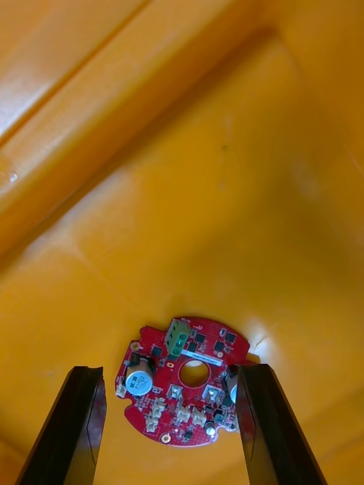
Identify whichever of the spot at (x=304, y=429) and the spot at (x=99, y=240) lies farther from the camera. Use a full sentence.
Of the pair the spot at (x=304, y=429) and the spot at (x=99, y=240), the one farther out is the spot at (x=304, y=429).
Identify whichever of the spot at (x=141, y=82) and the board at (x=183, y=384) lies farther from the camera. Use a full sentence.
Of the pair the spot at (x=141, y=82) and the board at (x=183, y=384), the one farther out is the board at (x=183, y=384).
Identify whichever of the spot at (x=327, y=296) and the spot at (x=188, y=116) lies farther from the camera. Use a full sentence.
Of the pair the spot at (x=327, y=296) and the spot at (x=188, y=116), the one farther out is the spot at (x=327, y=296).
What depth would a depth sensor at the camera report for the spot at (x=286, y=389)? A rough figure will do. Use a full sentence.
The spot at (x=286, y=389) has a depth from the camera of 21 centimeters.
In this picture, how far from the camera is the spot at (x=261, y=301)? A rough figure will do. Use a full sentence.
Measured from the camera, the spot at (x=261, y=301) is 19 centimeters away.
Checking: how far is the spot at (x=99, y=240) from the board at (x=183, y=384)? A rough figure will do. Use a full sentence.
In the real scene, the spot at (x=99, y=240) and the board at (x=183, y=384) are separated by 11 centimeters, point to point.
